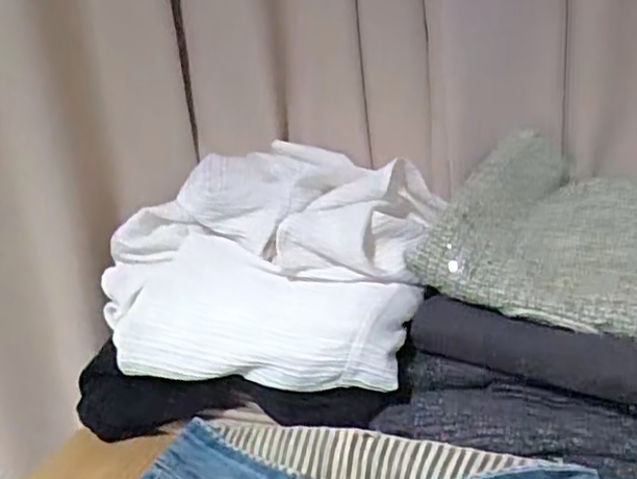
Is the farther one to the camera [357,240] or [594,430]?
[357,240]

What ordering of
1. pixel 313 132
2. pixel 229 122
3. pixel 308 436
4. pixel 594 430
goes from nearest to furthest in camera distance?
pixel 594 430 → pixel 308 436 → pixel 229 122 → pixel 313 132

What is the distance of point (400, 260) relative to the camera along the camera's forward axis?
61.1 cm

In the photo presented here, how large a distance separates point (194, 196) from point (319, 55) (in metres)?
0.20

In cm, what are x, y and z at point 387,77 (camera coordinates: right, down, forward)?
(7.0, -16.4, 67.4)

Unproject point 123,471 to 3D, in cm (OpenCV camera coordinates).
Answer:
(-17.8, 21.1, 60.5)

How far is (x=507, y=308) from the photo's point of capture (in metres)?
0.56

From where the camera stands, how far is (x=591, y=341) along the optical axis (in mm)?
529

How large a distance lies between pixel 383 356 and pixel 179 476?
0.647 feet

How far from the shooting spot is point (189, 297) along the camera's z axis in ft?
1.94

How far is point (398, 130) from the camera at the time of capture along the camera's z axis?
2.776ft

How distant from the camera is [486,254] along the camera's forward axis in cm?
59.4

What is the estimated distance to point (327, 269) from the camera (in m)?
0.60

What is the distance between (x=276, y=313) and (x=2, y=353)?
1.611 feet

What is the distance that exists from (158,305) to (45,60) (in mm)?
394

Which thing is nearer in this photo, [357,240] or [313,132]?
[357,240]

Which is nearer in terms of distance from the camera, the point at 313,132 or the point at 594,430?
the point at 594,430

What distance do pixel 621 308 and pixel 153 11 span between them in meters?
0.54

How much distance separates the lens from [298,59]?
74.3 centimetres

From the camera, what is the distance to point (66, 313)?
862mm

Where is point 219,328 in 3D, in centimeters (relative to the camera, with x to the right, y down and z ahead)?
(-8.5, 7.6, 57.0)

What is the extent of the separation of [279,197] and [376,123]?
27.0 centimetres

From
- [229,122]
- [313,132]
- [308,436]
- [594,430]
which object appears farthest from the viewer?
[313,132]
